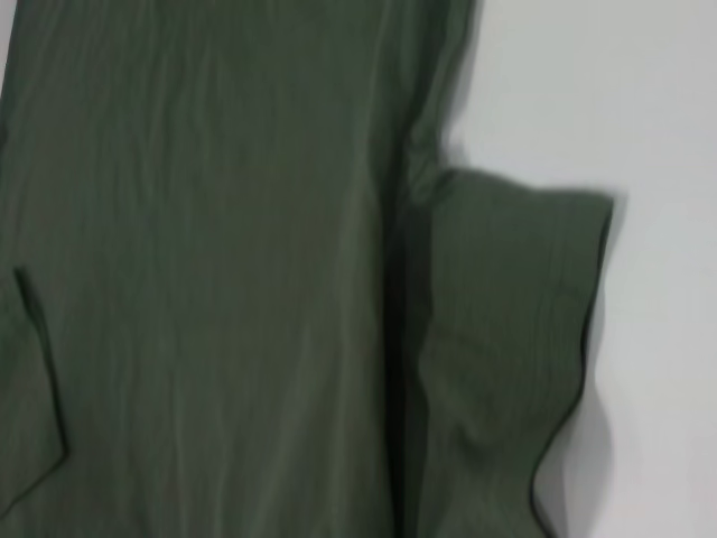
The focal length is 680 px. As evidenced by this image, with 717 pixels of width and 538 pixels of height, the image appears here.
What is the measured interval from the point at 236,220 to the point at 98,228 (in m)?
0.15

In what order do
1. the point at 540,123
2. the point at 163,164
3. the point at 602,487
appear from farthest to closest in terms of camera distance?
the point at 163,164 → the point at 540,123 → the point at 602,487

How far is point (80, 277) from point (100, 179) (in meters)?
0.08

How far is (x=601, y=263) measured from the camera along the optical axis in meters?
0.27

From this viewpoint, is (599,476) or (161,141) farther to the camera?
(161,141)

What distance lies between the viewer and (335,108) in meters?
0.38

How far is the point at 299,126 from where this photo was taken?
39.9cm

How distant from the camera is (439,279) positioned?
31.4 centimetres

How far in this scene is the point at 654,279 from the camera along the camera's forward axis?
260mm

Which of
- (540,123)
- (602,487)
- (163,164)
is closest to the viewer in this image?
(602,487)

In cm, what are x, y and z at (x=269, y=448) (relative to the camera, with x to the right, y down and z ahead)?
(-5.0, 9.3, 35.5)

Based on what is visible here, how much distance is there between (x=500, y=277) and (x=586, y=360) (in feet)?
0.17

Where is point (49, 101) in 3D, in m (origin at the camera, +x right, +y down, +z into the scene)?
(-0.279, -0.150, 0.606)

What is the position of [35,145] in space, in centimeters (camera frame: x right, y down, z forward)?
(-29.1, -11.1, 60.5)

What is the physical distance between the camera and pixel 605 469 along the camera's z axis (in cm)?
25.5

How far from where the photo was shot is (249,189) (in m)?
0.41

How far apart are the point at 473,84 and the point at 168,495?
0.933 feet

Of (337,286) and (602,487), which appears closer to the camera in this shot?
(602,487)

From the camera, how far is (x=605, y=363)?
263 millimetres

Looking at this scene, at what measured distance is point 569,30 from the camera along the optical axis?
1.006 ft

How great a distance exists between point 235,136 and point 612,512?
0.31m

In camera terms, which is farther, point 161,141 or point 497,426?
point 161,141

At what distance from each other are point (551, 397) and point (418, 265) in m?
0.09
